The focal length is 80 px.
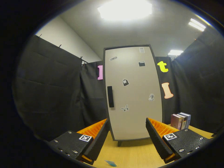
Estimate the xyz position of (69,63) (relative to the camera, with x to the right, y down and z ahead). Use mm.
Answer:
(-840, -443, 1260)

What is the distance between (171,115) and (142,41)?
8.693ft

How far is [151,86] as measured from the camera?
0.43m

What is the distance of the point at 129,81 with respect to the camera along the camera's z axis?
47.3 cm

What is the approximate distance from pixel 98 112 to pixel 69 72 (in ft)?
3.09

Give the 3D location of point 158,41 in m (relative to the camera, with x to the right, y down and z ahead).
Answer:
(1.490, -1.754, 1.911)

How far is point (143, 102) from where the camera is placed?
0.43 m

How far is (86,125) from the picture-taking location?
1.15m

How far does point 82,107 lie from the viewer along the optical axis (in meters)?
1.24

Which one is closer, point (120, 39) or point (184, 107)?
point (184, 107)

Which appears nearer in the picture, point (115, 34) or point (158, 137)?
point (158, 137)

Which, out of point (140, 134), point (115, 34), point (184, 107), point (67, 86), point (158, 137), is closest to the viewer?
point (158, 137)

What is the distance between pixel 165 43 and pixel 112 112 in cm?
300.5

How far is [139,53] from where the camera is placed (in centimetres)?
49.2

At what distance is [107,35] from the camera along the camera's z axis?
207.3cm

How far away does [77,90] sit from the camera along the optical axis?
1.30 metres

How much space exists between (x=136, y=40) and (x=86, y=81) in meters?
2.18
